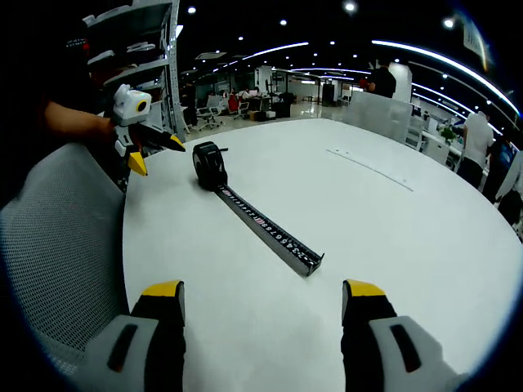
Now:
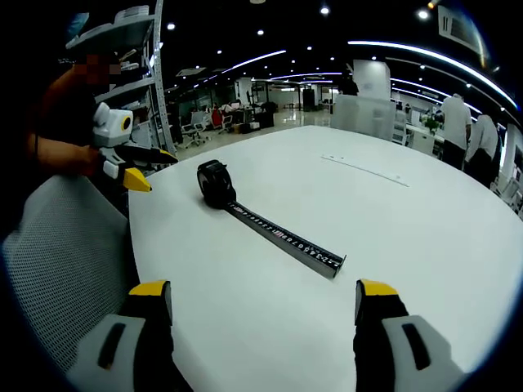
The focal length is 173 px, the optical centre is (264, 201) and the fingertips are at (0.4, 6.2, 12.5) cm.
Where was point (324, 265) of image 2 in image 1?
[299, 260]
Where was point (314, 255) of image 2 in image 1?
[290, 248]
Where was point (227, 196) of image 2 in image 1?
[219, 178]
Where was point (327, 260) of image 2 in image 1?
[304, 256]
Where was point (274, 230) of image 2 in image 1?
[256, 217]
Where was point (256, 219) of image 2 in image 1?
[241, 204]
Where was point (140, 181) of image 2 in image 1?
[139, 166]
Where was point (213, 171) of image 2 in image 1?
[206, 152]
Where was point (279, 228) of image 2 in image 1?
[261, 215]
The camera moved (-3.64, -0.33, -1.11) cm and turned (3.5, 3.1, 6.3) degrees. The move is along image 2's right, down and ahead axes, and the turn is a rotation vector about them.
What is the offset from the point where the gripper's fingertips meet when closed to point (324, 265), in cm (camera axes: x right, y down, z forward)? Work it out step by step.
Match in image 1: (299, 260)
Lens distortion: too large to triangulate
Depth ≈ 18.9 cm
Right of the camera ≈ 7.2 cm
Down from the camera ≈ 7.6 cm
From the fingertips = (right, down, depth) − fingertips = (7.2, 7.6, 18.9) − (0.4, 6.2, 12.5) = (6.8, 1.4, 6.4) cm
Between the fingers? no
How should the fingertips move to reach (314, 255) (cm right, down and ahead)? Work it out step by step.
Match in image 1: (290, 248)
Lens distortion: too large to triangulate
Depth ≈ 20.5 cm
Right of the camera ≈ 6.2 cm
Down from the camera ≈ 6.8 cm
From the fingertips = (right, down, depth) − fingertips = (6.2, 6.8, 20.5) − (0.4, 6.2, 12.5) = (5.8, 0.6, 8.0) cm
Between the fingers? no
